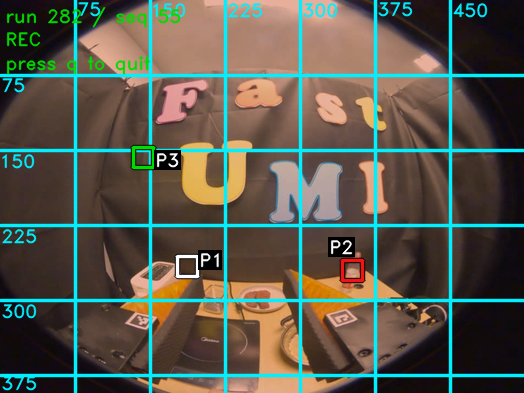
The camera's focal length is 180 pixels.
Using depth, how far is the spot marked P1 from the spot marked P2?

about 0.814 m

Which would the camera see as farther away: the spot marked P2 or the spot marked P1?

the spot marked P1

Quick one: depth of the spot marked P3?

about 0.755 m

